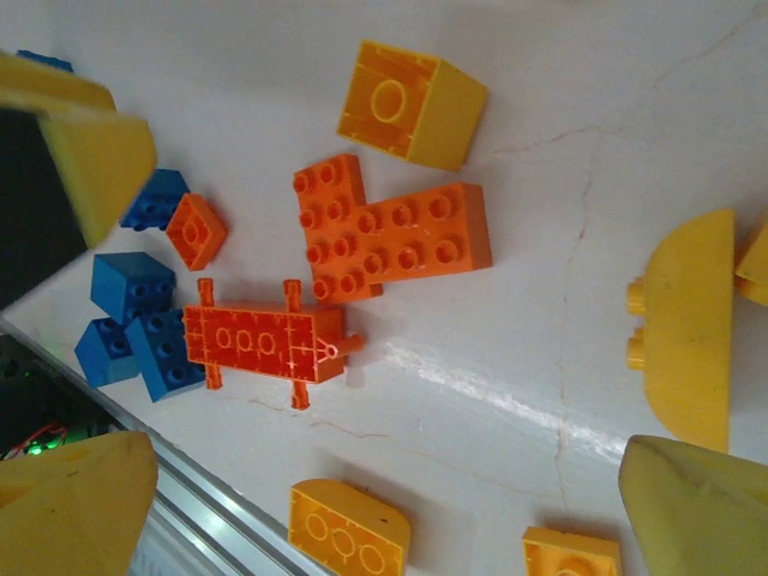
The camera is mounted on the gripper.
Left or right in the image: which way should the curved yellow lego @ (684, 294) be moved to line up with the gripper? Format: JSON -> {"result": "left"}
Horizontally in the photo, is the path from the yellow block @ (412, 107) to the curved yellow lego @ (684, 294) to the right or to the left? Format: JSON -> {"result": "right"}
Would advancing the gripper 6 cm along its pointing direction carry the fingertips beyond the point level with the yellow block @ (412, 107)? Format: JSON -> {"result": false}
Which way, up or down in the image, would the yellow block @ (412, 107) have to slide to end up at the curved yellow lego @ (684, 294)? Format: JSON -> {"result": "down"}
